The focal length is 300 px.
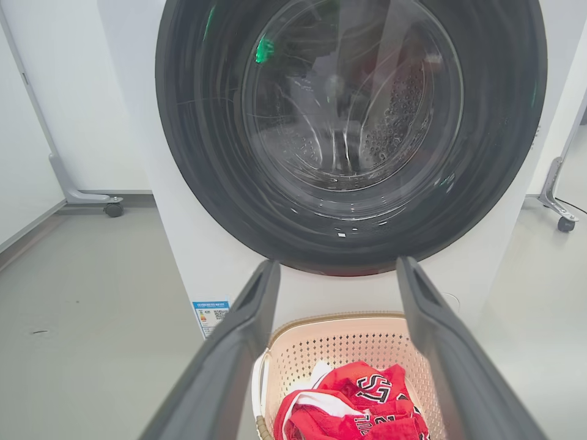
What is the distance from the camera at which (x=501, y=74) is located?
1.062 ft

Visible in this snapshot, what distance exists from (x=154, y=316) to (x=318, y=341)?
397mm

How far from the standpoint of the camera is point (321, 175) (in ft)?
1.559

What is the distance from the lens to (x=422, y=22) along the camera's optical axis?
0.337 meters

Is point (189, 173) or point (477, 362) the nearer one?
point (477, 362)

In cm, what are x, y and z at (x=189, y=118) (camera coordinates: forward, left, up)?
(38.8, 12.7, 12.5)

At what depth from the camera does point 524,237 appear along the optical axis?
91.6 cm

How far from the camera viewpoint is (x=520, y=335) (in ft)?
1.948

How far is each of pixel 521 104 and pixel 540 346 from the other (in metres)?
0.526

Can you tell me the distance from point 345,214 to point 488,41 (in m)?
0.287

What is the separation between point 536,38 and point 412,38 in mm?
137

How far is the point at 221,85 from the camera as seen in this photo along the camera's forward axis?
15.12 inches

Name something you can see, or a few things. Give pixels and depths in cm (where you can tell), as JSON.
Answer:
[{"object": "clothes", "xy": [363, 404], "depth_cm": 44.1}, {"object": "basket", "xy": [339, 341], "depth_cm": 52.5}, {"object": "glass", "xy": [351, 103]}]

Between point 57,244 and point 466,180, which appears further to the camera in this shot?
point 57,244

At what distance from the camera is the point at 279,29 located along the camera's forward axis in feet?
1.172

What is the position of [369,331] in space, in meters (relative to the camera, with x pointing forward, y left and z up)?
(0.517, -0.131, -0.195)

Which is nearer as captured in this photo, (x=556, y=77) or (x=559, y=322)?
(x=556, y=77)

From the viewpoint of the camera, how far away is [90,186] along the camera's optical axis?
1.046 meters
